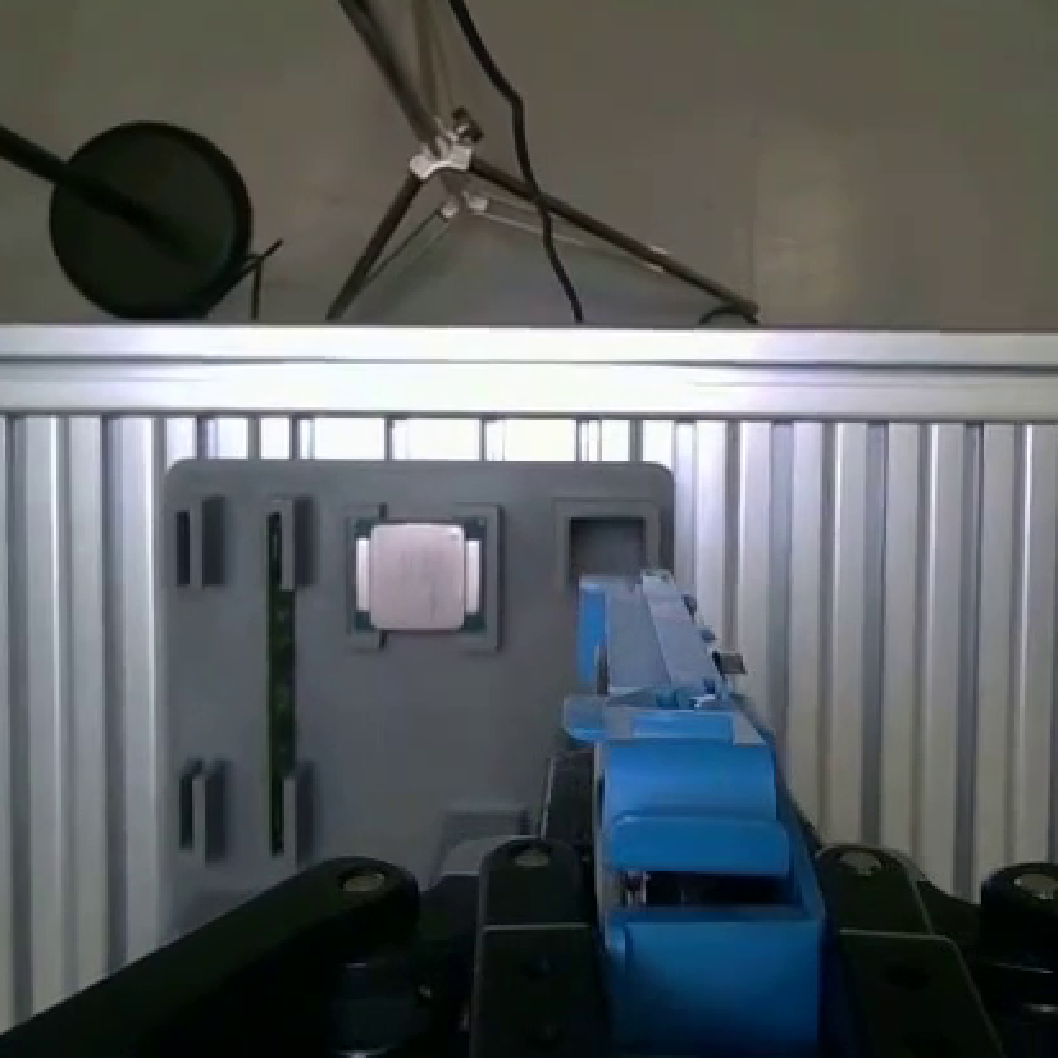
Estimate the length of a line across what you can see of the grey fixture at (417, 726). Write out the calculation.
Physical span ≈ 16.7 cm
Edges: (417, 462), (417, 874)
Apparent span = 874 - 462 = 412 px
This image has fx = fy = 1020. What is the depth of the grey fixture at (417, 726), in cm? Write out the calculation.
Depth = focal length · physical span / apparent span = 1020 · 16.7 / 412 = 41.3 cm
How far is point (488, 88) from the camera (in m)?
1.225
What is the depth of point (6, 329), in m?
0.415
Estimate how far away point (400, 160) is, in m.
1.214
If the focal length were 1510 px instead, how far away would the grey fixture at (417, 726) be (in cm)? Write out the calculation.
Depth = focal length · physical span / apparent span = 1510 · 16.7 / 412 = 61.2 cm
